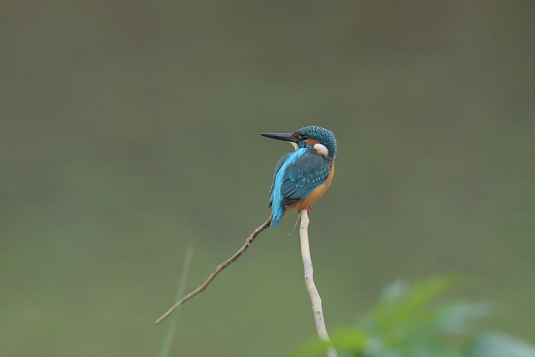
**Question:** Give me the range from the camera to point x=295, y=169. Give it in cm.
**Answer:** 87.3 centimeters.

**Question:** the bird at pixel x=302, y=170 further than 45 centimeters from cam
Yes or no?
**Answer:** Yes.

**Question:** From the camera, how far is the perch stick at pixel x=219, y=269 in cm?
**Answer:** 70.1 centimeters.

**Question:** I'd like the distance from the camera to point x=398, y=288. Give it in cm.
**Answer:** 43.8 centimeters.

